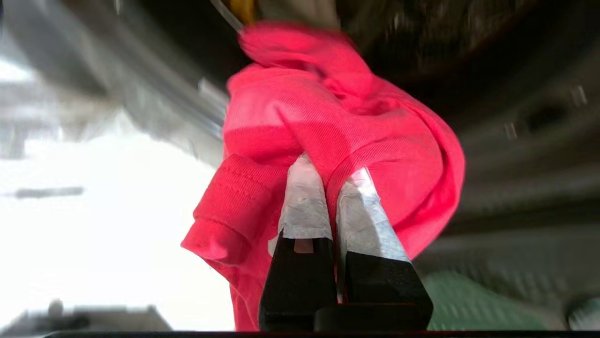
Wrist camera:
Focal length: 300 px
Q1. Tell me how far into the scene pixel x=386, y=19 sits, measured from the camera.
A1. 21.0 inches

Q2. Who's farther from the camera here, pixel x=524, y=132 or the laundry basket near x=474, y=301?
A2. The laundry basket near x=474, y=301

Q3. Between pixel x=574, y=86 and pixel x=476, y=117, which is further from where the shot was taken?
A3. Pixel x=476, y=117

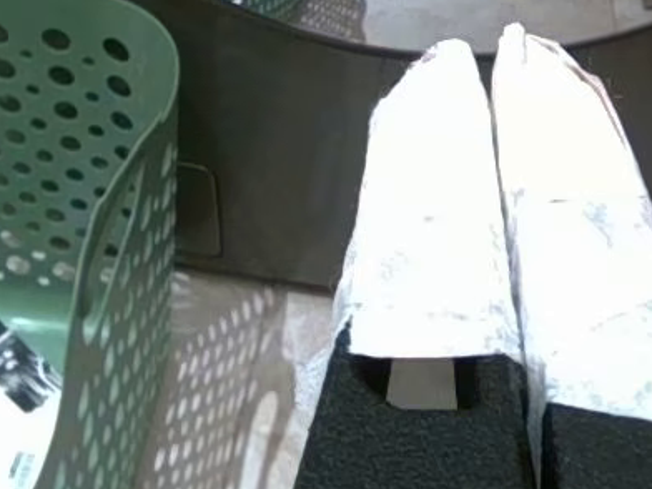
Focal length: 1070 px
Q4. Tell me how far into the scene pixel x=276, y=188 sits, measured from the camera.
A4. 31.7 inches

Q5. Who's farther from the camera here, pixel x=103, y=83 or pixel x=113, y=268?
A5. Pixel x=103, y=83

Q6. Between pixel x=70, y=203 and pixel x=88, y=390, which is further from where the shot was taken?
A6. Pixel x=70, y=203

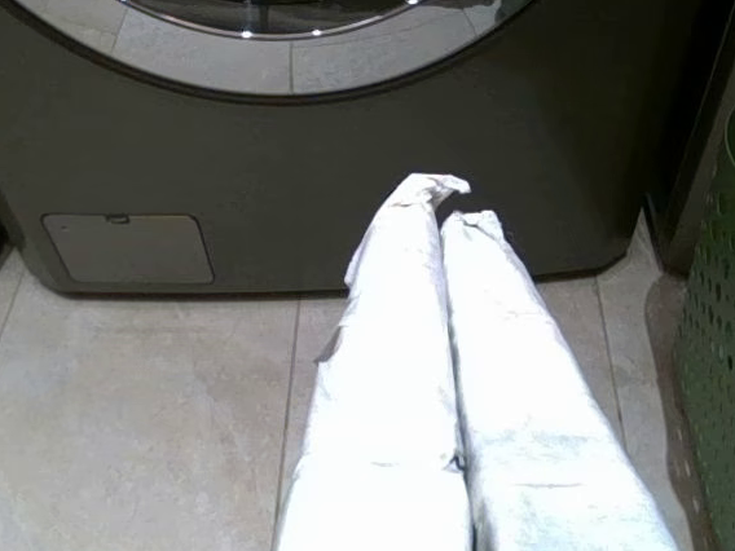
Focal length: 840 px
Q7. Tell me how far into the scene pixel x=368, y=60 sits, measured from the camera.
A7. 27.9 inches

